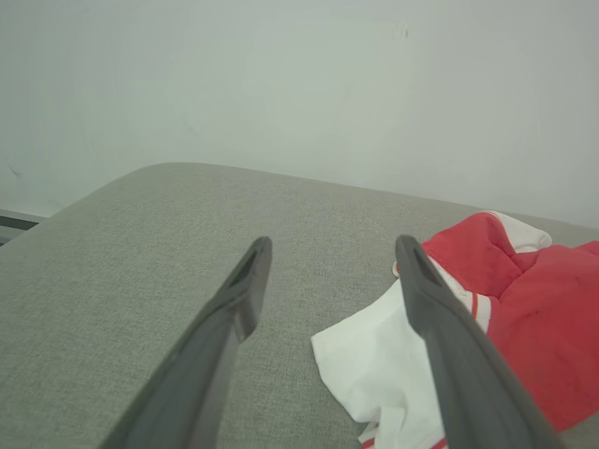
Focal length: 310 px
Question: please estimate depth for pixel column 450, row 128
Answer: ~587 mm

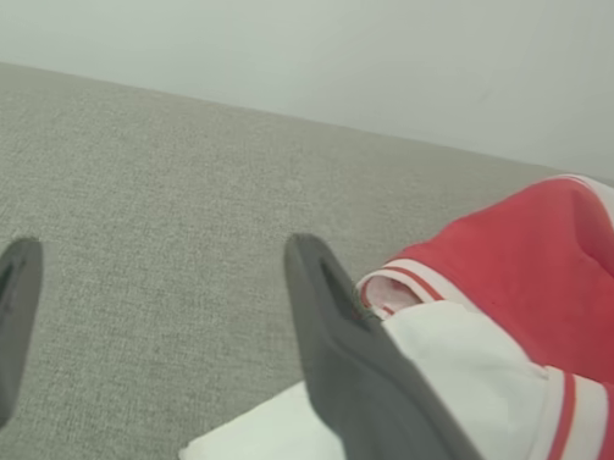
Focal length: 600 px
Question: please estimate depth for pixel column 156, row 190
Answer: ~313 mm

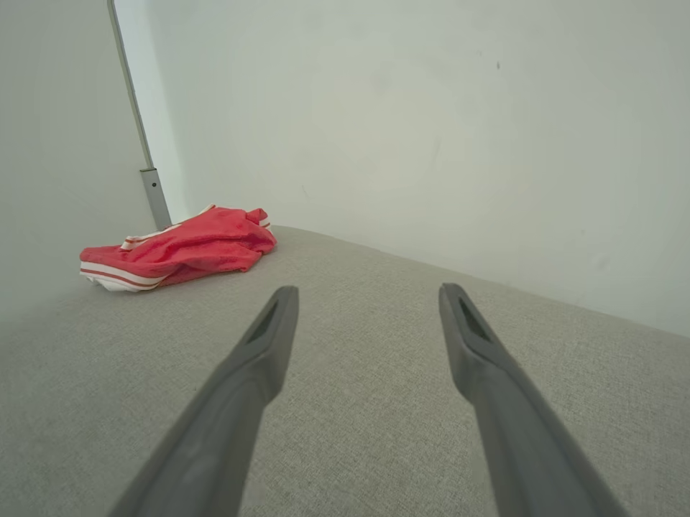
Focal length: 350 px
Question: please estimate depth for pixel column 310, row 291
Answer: ~389 mm

